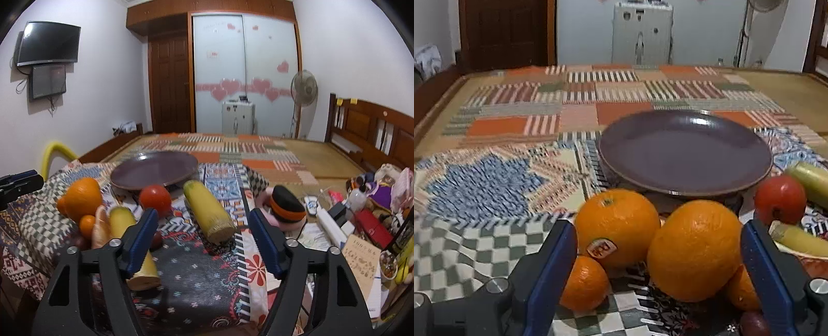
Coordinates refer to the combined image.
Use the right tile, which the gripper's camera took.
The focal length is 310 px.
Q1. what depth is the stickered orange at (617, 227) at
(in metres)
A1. 0.198m.

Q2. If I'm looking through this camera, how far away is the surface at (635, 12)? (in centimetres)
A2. 164.6cm.

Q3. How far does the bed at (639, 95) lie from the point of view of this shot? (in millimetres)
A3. 1050mm.

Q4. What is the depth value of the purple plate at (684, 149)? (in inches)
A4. 13.8in.

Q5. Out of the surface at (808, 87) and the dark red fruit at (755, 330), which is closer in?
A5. The dark red fruit at (755, 330).

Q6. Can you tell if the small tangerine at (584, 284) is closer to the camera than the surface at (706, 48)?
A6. Yep.

